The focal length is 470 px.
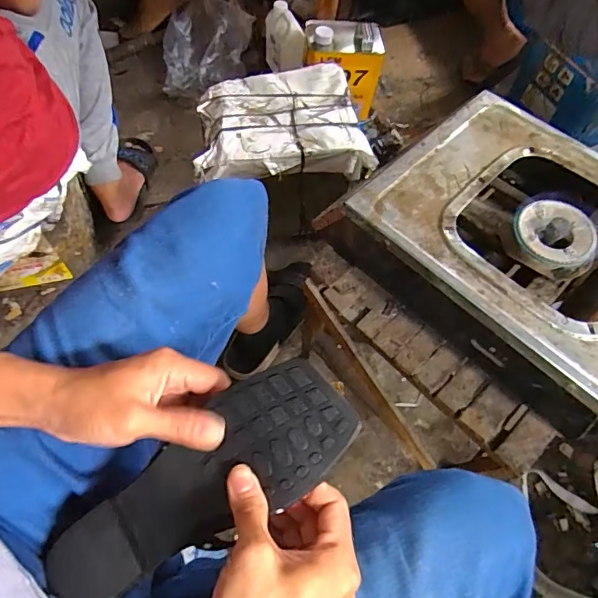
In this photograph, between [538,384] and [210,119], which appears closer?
[538,384]

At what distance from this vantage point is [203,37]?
122.6 centimetres

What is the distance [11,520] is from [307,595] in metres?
0.234

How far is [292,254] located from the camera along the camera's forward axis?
1.050 meters

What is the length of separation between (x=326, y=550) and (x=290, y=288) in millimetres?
635

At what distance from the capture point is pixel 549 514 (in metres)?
0.819

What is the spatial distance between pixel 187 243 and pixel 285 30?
3.017 ft

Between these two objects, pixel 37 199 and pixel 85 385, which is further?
pixel 37 199

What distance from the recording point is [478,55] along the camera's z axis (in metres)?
1.210

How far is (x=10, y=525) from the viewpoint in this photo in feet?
1.167

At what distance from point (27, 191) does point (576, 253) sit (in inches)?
27.24

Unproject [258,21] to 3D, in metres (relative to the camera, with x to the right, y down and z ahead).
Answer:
(-0.110, -0.742, 1.242)

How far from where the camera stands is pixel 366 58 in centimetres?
102.3

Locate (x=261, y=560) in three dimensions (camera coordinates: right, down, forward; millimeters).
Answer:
(-22, 150, 275)

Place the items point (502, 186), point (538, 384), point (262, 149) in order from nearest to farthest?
point (538, 384)
point (502, 186)
point (262, 149)

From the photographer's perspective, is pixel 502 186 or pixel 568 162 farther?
pixel 502 186

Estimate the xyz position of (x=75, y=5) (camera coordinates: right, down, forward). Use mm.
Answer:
(-395, -518, 820)

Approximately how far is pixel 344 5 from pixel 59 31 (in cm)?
96.7

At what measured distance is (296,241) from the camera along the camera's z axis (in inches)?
40.99

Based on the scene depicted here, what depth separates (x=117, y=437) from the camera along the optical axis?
0.323m

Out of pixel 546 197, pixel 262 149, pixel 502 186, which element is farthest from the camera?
pixel 262 149

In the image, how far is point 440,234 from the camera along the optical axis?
497mm

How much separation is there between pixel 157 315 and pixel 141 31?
1173 mm
